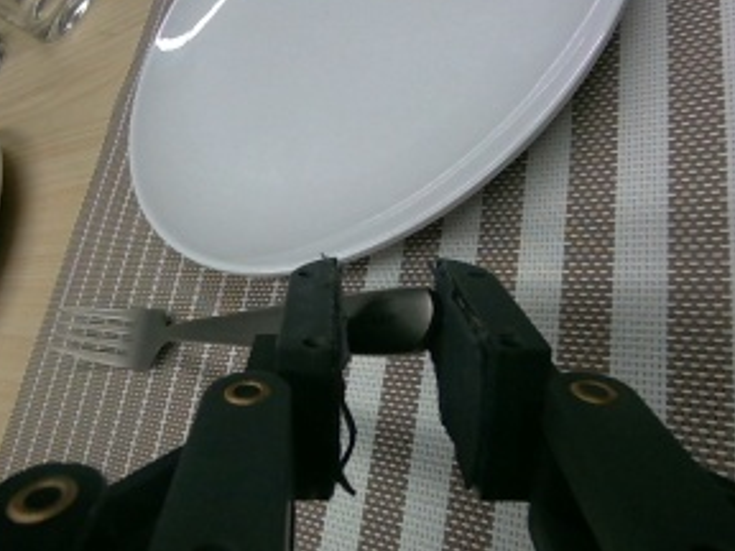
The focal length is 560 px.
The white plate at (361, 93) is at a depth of 18.8 cm.
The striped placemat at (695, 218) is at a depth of 12.9 cm.
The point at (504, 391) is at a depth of 7.4 cm.
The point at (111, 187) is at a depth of 26.2 cm.
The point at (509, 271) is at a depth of 14.7 cm.
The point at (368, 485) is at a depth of 14.6 cm.
